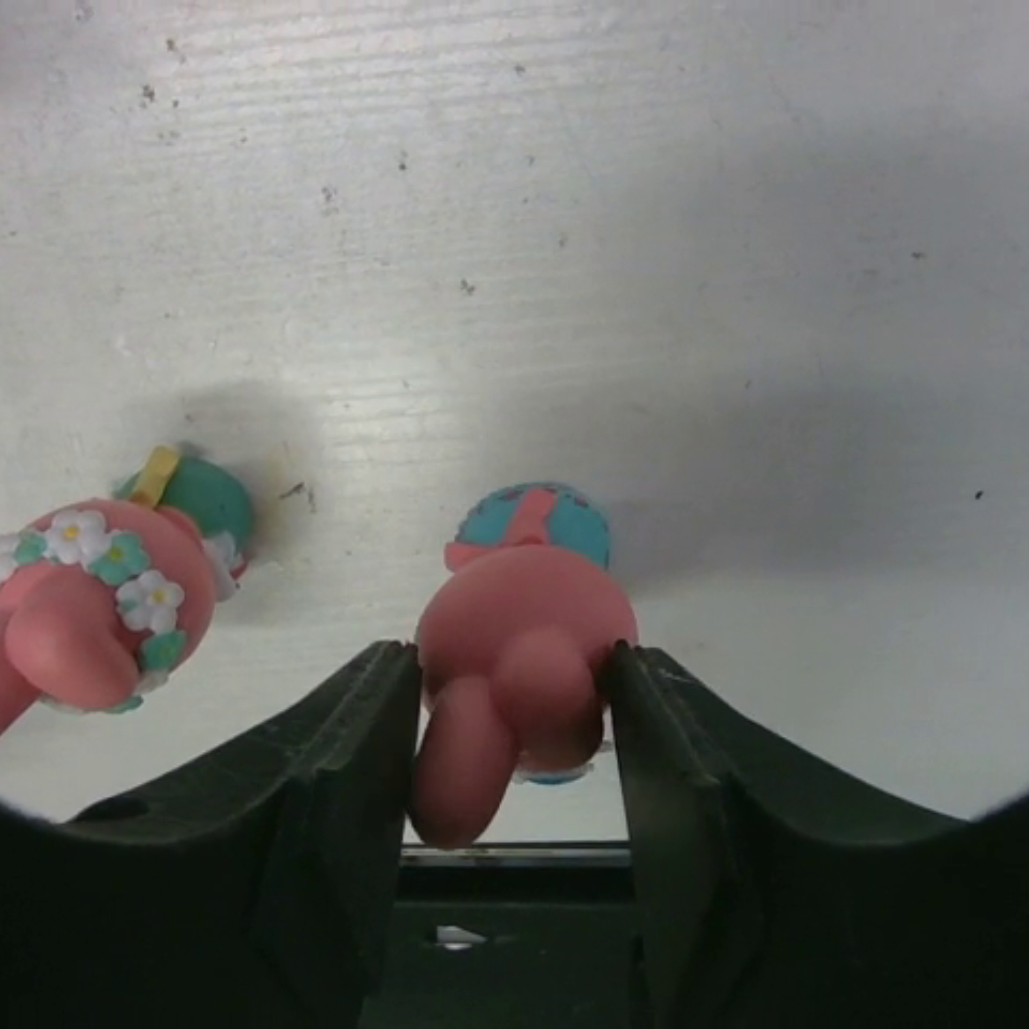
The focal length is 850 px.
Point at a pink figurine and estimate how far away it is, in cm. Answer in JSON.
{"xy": [97, 599], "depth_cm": 14.4}
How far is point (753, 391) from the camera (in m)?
0.172
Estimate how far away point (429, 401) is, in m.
0.180
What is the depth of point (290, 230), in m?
0.169
